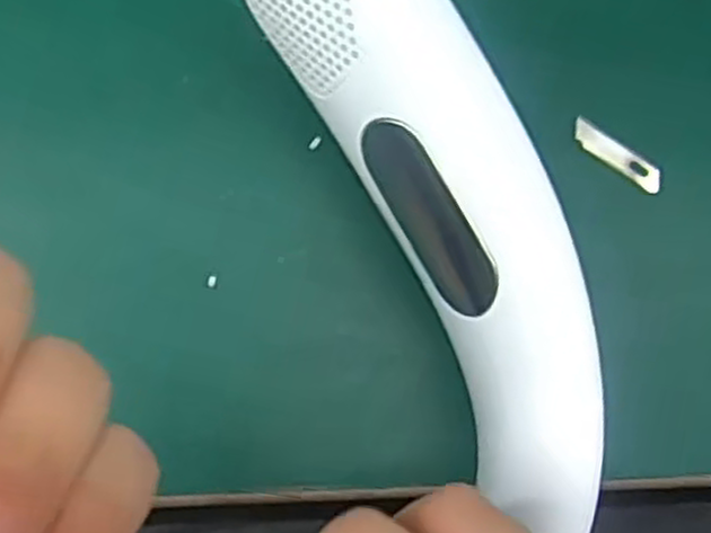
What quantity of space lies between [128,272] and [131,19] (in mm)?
83

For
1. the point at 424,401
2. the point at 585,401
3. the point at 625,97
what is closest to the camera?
the point at 585,401

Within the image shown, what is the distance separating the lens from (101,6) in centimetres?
31.1

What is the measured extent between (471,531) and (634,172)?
174 millimetres

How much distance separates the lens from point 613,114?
305mm

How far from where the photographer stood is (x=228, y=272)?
29.7 cm

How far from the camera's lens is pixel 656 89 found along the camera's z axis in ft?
1.004

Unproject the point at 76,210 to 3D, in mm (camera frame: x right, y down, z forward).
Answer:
(-88, -17, 303)

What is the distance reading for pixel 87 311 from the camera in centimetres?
29.7

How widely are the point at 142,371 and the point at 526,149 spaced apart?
0.474ft

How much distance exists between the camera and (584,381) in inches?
9.21

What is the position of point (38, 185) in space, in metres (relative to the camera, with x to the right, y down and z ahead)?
(-0.100, -0.024, 0.304)

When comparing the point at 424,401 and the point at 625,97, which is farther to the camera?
the point at 625,97

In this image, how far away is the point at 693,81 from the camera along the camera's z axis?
0.306 m

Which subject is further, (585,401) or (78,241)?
(78,241)

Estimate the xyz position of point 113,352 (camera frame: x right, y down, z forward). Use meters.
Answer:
(-0.076, 0.029, 0.294)

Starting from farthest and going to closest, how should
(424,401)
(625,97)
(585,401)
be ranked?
(625,97)
(424,401)
(585,401)

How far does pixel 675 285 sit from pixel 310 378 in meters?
0.132

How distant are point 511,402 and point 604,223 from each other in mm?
100

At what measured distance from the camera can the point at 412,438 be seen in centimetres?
27.7

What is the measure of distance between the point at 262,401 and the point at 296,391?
0.038 ft

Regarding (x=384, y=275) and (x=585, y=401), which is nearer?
(x=585, y=401)

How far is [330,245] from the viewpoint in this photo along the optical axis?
29.4 centimetres
